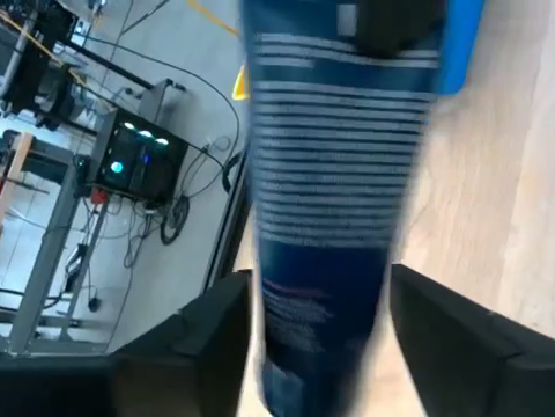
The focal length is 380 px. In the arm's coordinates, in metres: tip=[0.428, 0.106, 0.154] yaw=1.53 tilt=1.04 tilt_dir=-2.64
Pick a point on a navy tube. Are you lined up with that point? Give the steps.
Navy tube: at (333, 220)
Going straight down, the gripper lands at: (485, 341)
Error right in the image ≈ 0.024 m (as if seen from straight overhead; perspective puts the point's pixel left of the landing spot)
Error up in the image ≈ 0.001 m
Image right, in the arm's axes = (cos(yaw), sin(yaw)) = (cos(1.53), sin(1.53)) = (0.041, 0.999)
Image up, in the arm's axes = (-sin(yaw), cos(yaw)) = (-0.999, 0.041)
Move = error right · image right + error up · image up = 0.024 · (0.041, 0.999) + 0.001 · (-0.999, 0.041) = (0.000, 0.024) m
Target = tip + move = (0.428, 0.106) + (0.000, 0.024) = (0.428, 0.130) m
Length of the move = √(0.000² + 0.024²) = 0.024 m
Lined up (within 0.02 m)? 0.024 ≥ 0.02, so no
